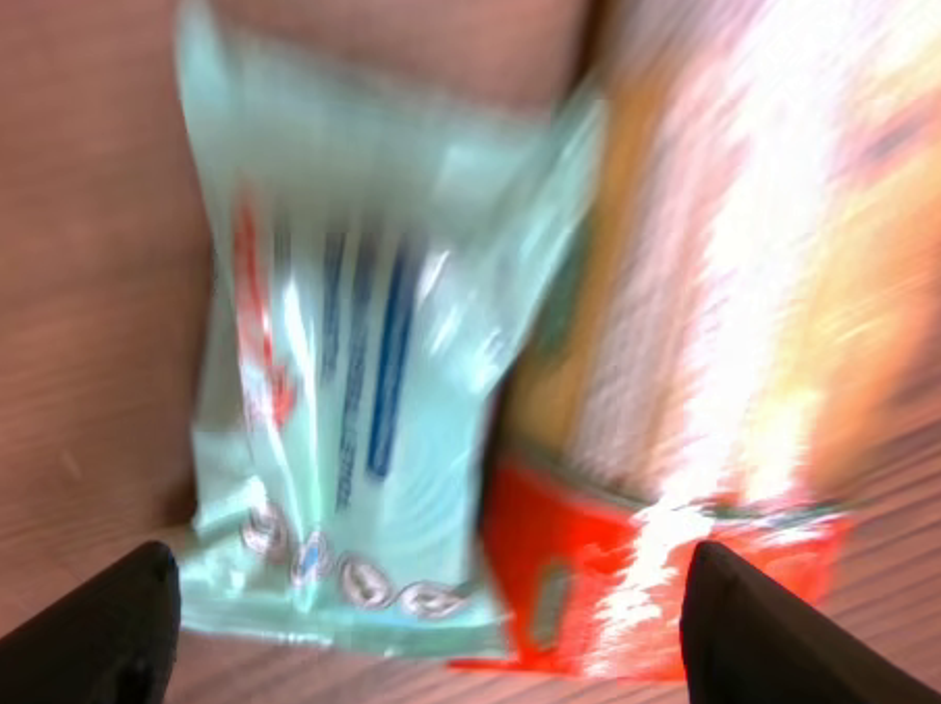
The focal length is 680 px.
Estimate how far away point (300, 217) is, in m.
0.12
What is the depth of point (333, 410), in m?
0.12
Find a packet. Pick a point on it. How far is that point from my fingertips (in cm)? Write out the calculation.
Where the fingertips would meet: at (413, 581), depth ≈ 9.5 cm
Packet: at (397, 202), depth ≈ 11.9 cm
Ahead = object depth − fingertip depth = 11.9 − 9.5 = 2.4 cm
Right of the fingertips ≈ -0.3 cm
Down from the fingertips ≈ -5.8 cm
Straight-line distance = √(ahead² + right² + down²) = √(2.4² + (-0.3)² + (-5.8)²) = 6.3 cm
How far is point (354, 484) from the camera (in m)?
0.13
